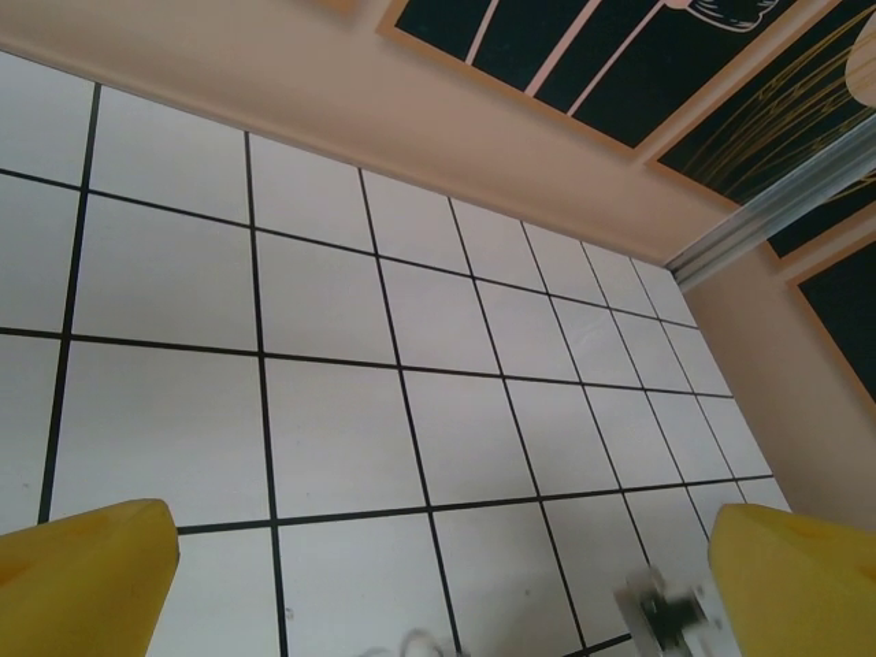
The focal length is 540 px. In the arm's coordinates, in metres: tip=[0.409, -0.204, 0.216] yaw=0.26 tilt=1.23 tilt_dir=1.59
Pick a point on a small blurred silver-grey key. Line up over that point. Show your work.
Small blurred silver-grey key: at (667, 612)
Going straight down, the gripper lands: below the image
Error right in the image ≈ 0.186 m
Error up in the image ≈ 0.026 m
Image right, in the arm's axes = (cos(yaw), sin(yaw)) = (cos(0.26), sin(0.26)) = (0.966, 0.257)
Image up, in the arm's axes = (-sin(yaw), cos(yaw)) = (-0.257, 0.966)
Move = error right × image right + error up × image up = 0.186 × (0.966, 0.257) + 0.026 × (-0.257, 0.966) = (0.173, 0.073) m
Goal = tip + move = (0.409, -0.204) + (0.173, 0.073) = (0.582, -0.131) m
Distance to move = √(0.173² + 0.073²) = 0.188 m
Lined up before the move (within 0.02 m)? 0.188 ≥ 0.02, so no
